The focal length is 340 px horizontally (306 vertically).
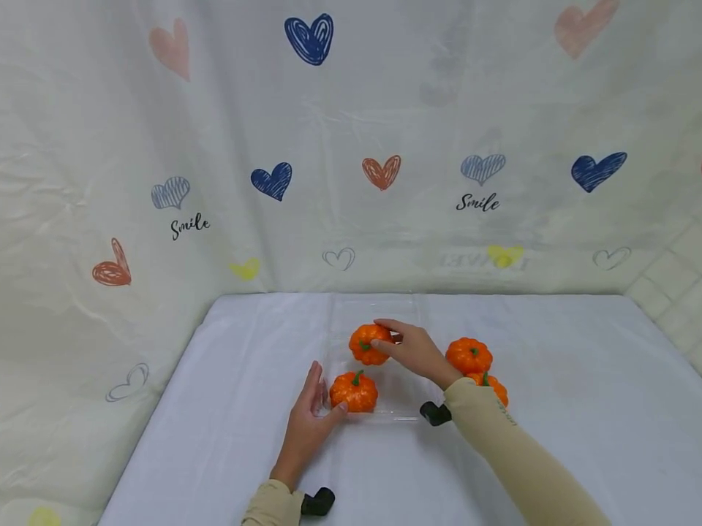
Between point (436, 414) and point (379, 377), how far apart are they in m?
0.171

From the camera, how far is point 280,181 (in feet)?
2.225

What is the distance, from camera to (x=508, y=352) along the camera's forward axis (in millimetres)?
695

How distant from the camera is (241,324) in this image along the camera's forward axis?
0.801 meters

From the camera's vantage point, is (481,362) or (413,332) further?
(481,362)

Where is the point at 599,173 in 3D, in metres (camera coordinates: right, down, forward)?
(0.462, -0.185, 0.634)

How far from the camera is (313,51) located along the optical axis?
54.0 centimetres

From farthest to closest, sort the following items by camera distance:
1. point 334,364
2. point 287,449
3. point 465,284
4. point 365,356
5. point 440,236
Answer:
point 465,284
point 440,236
point 334,364
point 365,356
point 287,449

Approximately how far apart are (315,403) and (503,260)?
553mm

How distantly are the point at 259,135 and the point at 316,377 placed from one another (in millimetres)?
483

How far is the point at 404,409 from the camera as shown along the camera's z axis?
2.005ft

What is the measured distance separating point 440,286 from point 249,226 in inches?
19.47

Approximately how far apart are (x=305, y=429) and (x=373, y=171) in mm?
516

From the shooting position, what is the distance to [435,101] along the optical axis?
23.23 inches

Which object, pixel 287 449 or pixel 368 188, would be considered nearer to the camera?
pixel 287 449

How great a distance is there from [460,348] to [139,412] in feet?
2.022

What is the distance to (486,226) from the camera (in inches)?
29.61

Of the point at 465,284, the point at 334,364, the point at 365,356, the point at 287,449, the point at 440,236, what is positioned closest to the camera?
the point at 287,449

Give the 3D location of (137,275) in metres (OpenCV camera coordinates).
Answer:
(-0.335, 0.022, 0.543)

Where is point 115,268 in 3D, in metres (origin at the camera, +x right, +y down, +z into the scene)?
(-0.326, 0.009, 0.479)

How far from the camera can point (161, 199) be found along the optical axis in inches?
24.11

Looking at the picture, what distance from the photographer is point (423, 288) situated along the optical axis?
891mm
